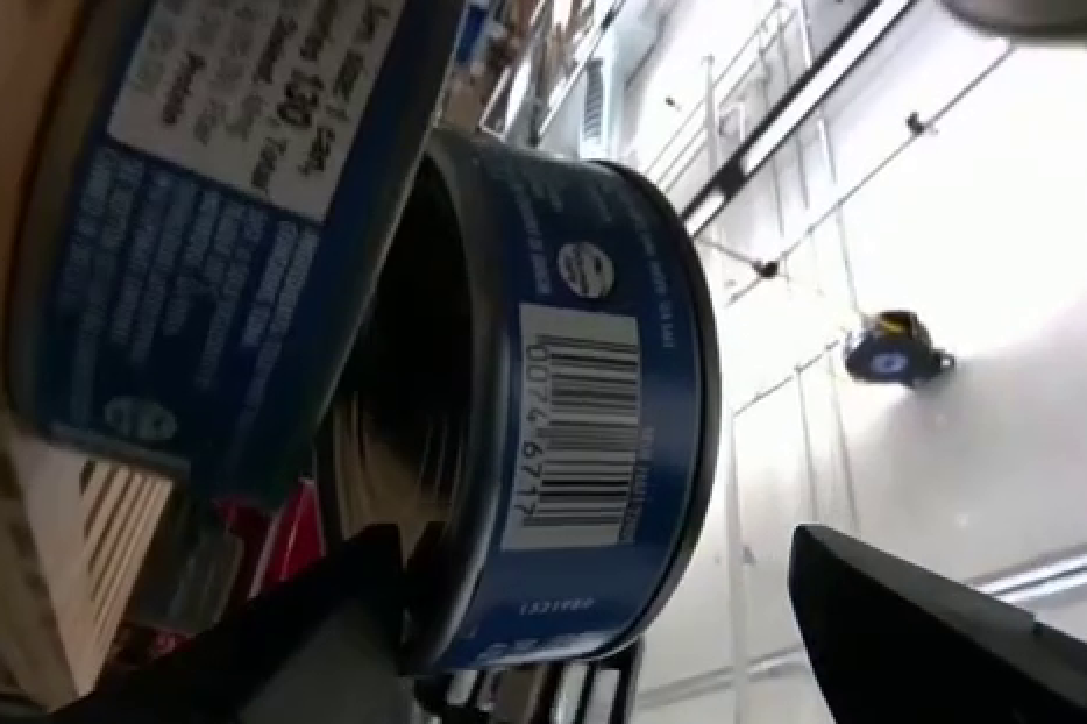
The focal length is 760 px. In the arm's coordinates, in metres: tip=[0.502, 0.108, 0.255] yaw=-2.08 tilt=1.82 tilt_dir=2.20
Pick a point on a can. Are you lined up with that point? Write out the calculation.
Can: at (243, 108)
Spot straight below the gripper: (531, 534)
Error right in the picture: about 0.028 m (as if seen from straight overhead; perspective puts the point's pixel left of the landing spot)
Error up in the picture: about -0.021 m (as if seen from straight overhead; perspective puts the point's pixel above the landing spot)
Picture right, in the arm's axes = (cos(yaw), sin(yaw)) = (cos(-2.08), sin(-2.08)) = (-0.487, -0.873)
Picture up, in the arm's axes = (-sin(yaw), cos(yaw)) = (0.873, -0.487)
Move = error right * picture right + error up * picture up = 0.028 * (-0.487, -0.873) + (-0.021) * (0.873, -0.487) = (-0.032, -0.014) m
Goal = tip + move = (0.502, 0.108) + (-0.032, -0.014) = (0.470, 0.094) m
Distance to move = sqrt((-0.032)^2 + (-0.014)^2) = 0.035 m
Lined up (within 0.02 m)? 0.035 >= 0.02, so no
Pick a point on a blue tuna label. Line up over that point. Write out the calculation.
Blue tuna label: at (597, 275)
Spot straight below the gripper: (531, 534)
Error right in the picture: about 0.025 m
Error up in the picture: about -0.028 m (as if seen from straight overhead; perspective puts the point's pixel above the landing spot)
Picture right, in the arm's axes = (cos(yaw), sin(yaw)) = (cos(-2.08), sin(-2.08)) = (-0.487, -0.873)
Picture up, in the arm's axes = (-sin(yaw), cos(yaw)) = (0.873, -0.487)
Move = error right * picture right + error up * picture up = 0.025 * (-0.487, -0.873) + (-0.028) * (0.873, -0.487) = (-0.037, -0.008) m
Goal = tip + move = (0.502, 0.108) + (-0.037, -0.008) = (0.465, 0.100) m
Distance to move = sqrt((-0.037)^2 + (-0.008)^2) = 0.038 m
Lined up before the move (within 0.02 m)? 0.038 >= 0.02, so no
